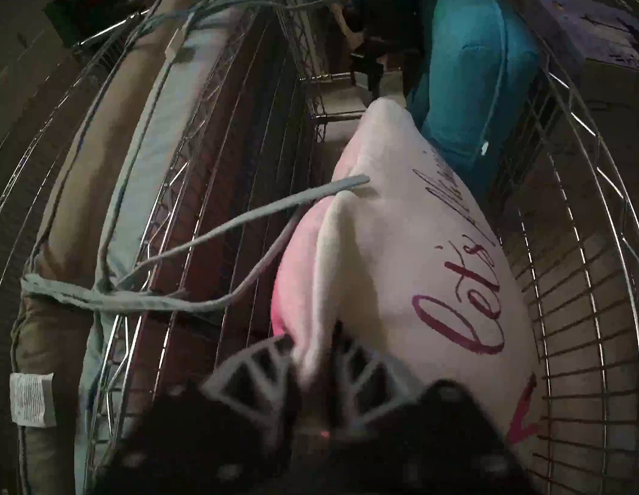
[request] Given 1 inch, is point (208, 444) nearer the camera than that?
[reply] No
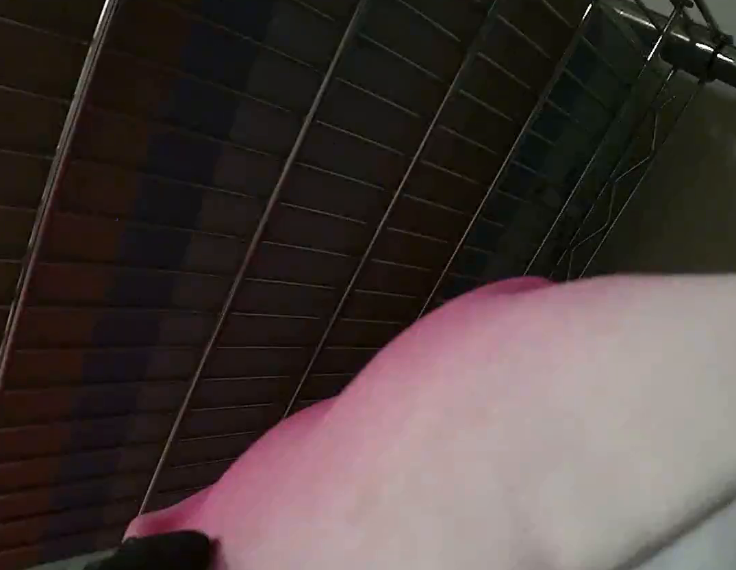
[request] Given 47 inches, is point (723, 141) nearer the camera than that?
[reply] Yes
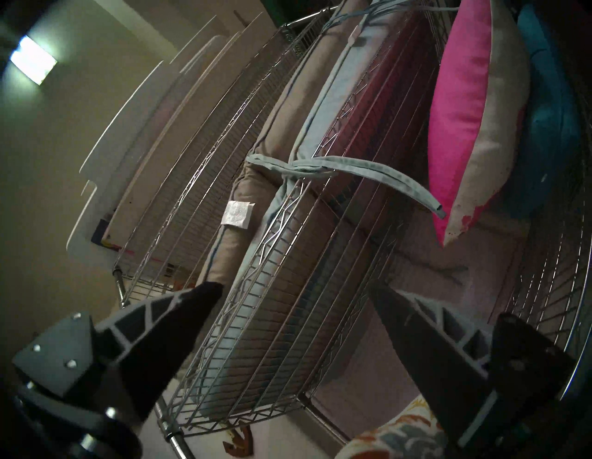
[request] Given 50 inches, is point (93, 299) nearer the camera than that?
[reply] No
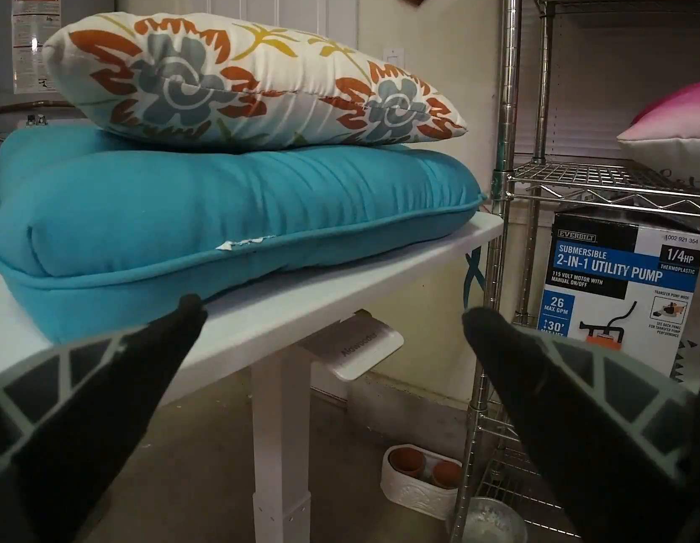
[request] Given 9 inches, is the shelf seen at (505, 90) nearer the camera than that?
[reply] No
